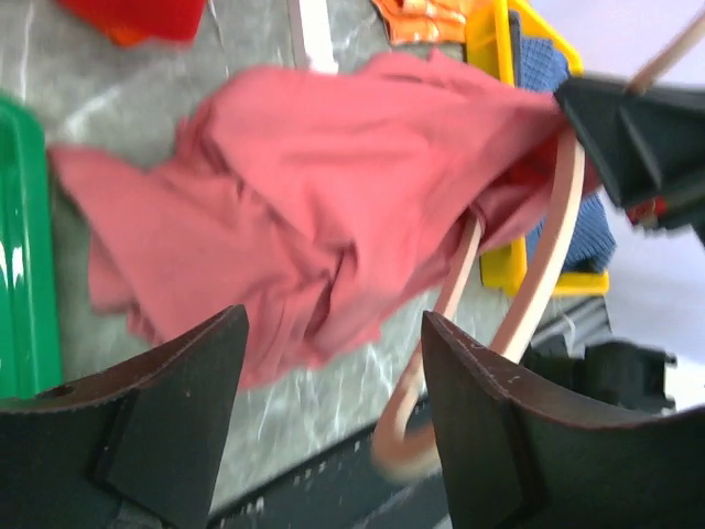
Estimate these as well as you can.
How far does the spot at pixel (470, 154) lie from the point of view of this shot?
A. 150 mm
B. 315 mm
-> B
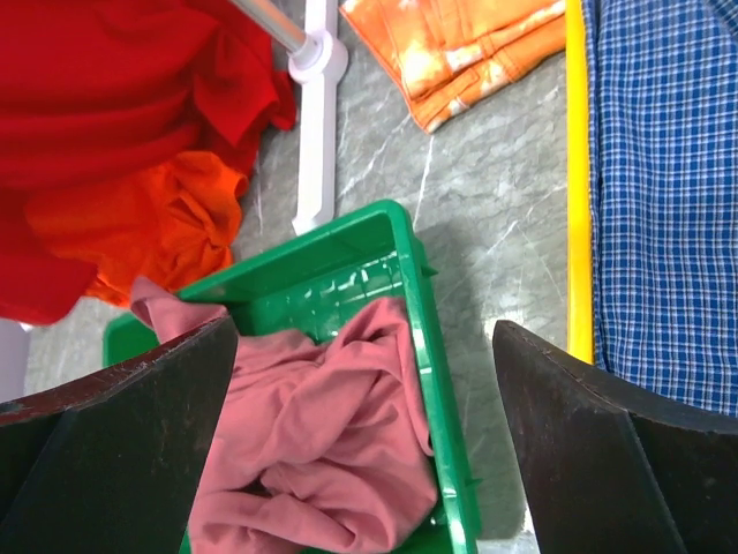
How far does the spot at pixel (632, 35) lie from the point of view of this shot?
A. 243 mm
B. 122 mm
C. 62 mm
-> A
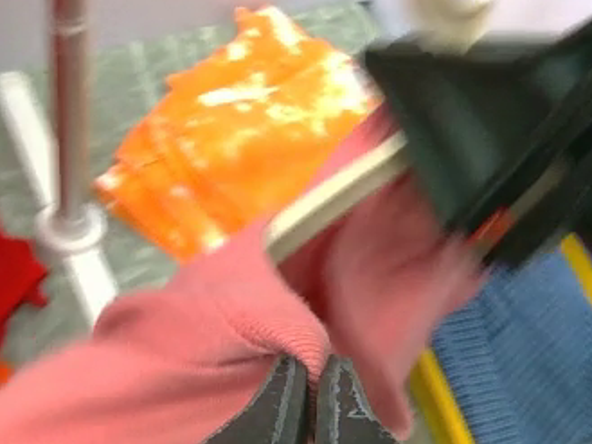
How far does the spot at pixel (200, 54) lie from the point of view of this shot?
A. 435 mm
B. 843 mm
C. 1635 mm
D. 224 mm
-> B
